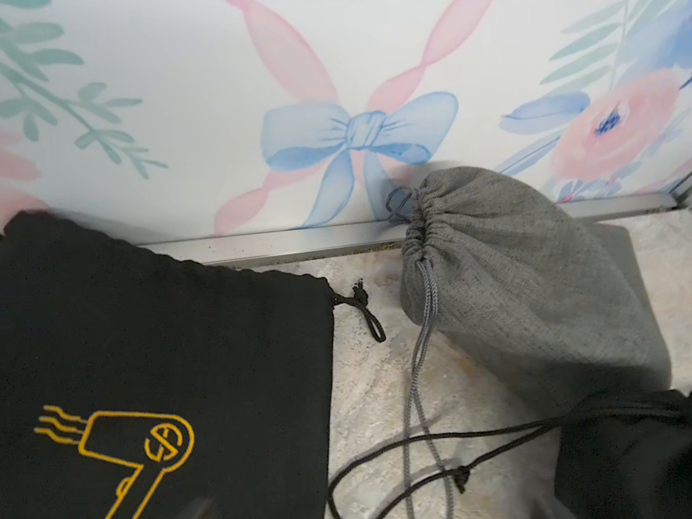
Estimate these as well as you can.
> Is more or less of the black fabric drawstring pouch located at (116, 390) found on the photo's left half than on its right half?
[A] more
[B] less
A
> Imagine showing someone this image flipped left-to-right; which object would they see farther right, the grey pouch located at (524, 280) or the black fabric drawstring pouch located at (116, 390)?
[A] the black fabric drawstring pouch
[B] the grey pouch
A
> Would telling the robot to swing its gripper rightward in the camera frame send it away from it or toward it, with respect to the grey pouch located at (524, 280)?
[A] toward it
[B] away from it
A
